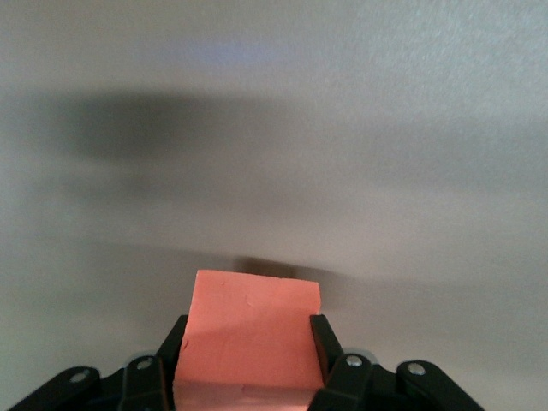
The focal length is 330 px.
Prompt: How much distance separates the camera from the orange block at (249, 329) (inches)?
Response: 5.0 inches

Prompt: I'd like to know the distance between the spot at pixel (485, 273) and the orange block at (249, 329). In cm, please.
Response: 13.1 centimeters

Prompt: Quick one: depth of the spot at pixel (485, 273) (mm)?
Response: 175 millimeters

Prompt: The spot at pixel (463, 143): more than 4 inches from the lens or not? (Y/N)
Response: Y

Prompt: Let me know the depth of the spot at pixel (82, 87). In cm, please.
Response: 16.5 centimeters

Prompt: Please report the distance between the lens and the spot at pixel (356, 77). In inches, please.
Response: 5.9 inches

